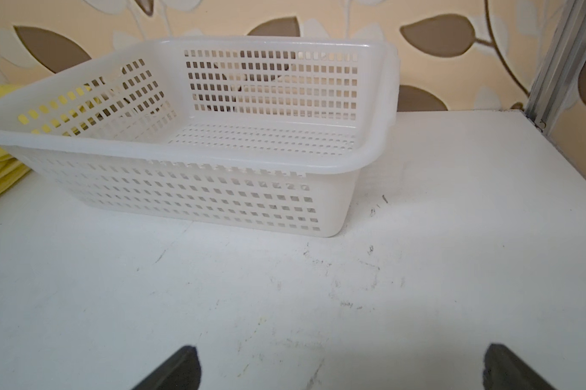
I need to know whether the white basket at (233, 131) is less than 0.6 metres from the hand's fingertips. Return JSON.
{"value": true}
